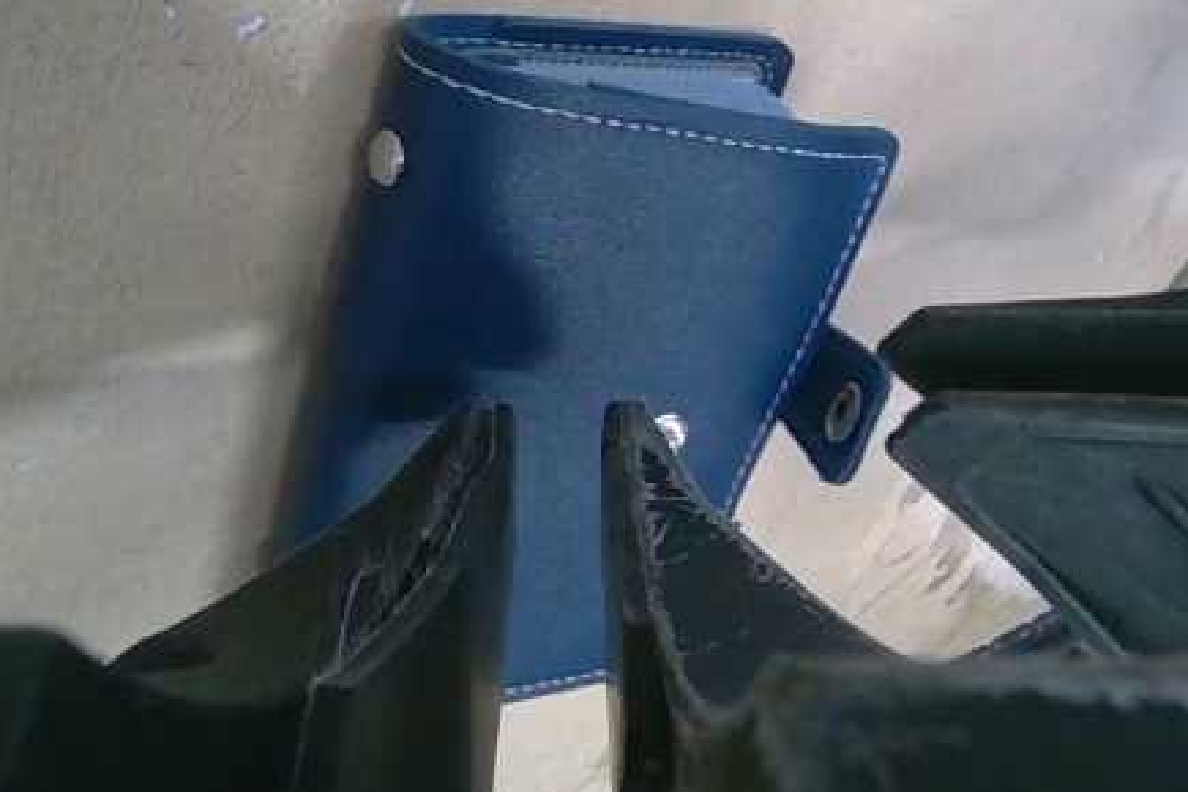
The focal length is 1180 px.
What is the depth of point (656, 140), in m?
0.149
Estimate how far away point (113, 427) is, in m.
0.145
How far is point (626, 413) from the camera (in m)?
0.135
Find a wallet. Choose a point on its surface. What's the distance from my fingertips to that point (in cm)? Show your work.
Where the fingertips would meet: pixel (557, 428), depth ≈ 14.8 cm
Wallet: pixel (604, 230), depth ≈ 15.2 cm
Forward = object depth - fingertip depth = 15.2 - 14.8 = 0.4 cm
Right of the fingertips ≈ 0.6 cm
Down from the fingertips ≈ -2.5 cm
Total distance = √(forward² + right² + down²) = √(0.4² + 0.6² + (-2.5)²) = 2.6 cm
